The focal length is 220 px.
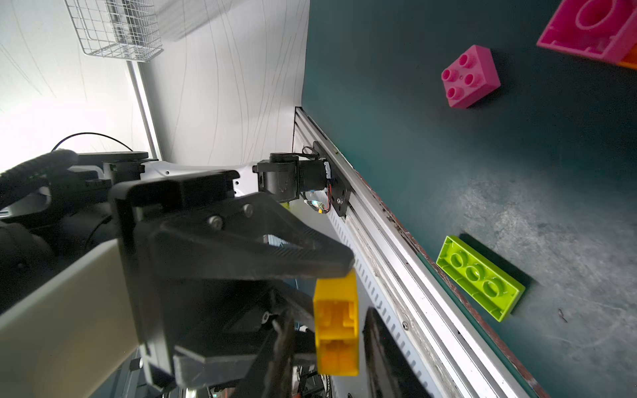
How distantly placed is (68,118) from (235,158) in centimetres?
36.5

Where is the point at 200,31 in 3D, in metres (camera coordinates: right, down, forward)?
(-0.288, -0.349, 0.512)

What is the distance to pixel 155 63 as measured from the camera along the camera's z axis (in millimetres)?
521

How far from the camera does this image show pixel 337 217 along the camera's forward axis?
44.8 cm

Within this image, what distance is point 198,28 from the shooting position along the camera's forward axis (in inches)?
20.02

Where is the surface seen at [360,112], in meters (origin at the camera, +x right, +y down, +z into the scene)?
(0.057, -0.122, 0.361)

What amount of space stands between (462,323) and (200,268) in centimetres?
23.8

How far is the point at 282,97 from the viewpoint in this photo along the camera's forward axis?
25.23 inches

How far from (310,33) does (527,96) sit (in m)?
0.52

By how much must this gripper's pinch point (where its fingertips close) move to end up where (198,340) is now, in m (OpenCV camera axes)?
(-0.058, 0.011, 0.006)

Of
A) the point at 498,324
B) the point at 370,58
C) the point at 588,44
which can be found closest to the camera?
the point at 588,44

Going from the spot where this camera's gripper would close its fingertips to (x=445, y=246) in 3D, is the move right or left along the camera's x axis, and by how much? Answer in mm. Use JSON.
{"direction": "right", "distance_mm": 115}

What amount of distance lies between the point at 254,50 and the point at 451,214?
0.58 m

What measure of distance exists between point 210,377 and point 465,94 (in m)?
0.24

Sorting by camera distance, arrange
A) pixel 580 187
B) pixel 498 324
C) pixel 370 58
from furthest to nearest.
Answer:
1. pixel 370 58
2. pixel 498 324
3. pixel 580 187

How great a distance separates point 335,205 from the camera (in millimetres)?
442

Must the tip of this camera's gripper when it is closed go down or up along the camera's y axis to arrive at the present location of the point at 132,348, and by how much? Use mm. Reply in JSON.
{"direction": "down", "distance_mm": 18}

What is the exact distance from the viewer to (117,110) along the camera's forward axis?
524 mm

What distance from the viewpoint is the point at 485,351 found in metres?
0.20

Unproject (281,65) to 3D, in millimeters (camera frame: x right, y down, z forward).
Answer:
(-117, -319, 595)

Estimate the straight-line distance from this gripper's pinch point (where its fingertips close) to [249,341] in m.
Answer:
0.04

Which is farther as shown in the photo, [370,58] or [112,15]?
[112,15]

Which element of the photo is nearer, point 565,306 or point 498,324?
point 565,306

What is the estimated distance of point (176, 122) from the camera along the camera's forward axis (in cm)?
60.1

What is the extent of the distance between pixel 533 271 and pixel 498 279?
0.02 metres

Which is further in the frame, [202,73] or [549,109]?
[202,73]

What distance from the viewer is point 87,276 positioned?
8.9cm
